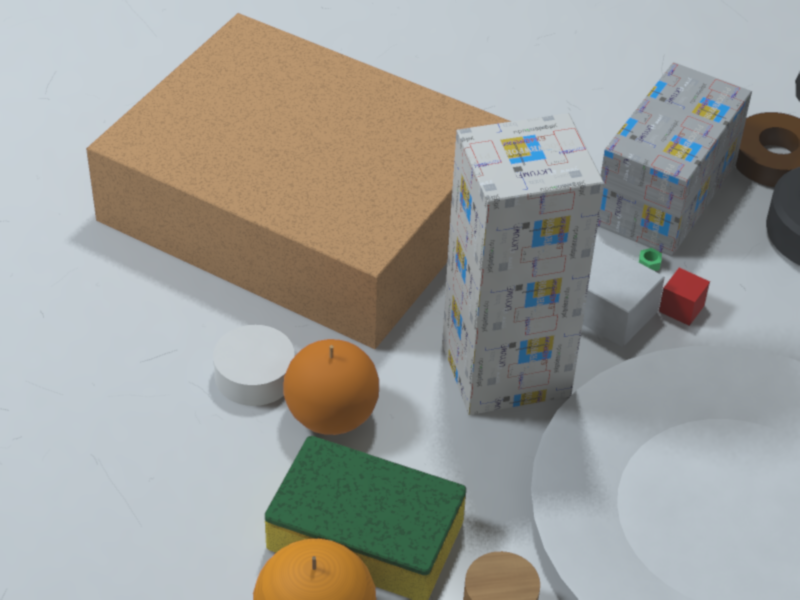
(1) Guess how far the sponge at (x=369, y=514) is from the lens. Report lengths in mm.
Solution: About 1052 millimetres
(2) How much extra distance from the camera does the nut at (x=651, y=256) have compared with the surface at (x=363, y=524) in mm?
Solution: About 217 millimetres
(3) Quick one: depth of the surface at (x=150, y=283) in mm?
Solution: About 1235 millimetres
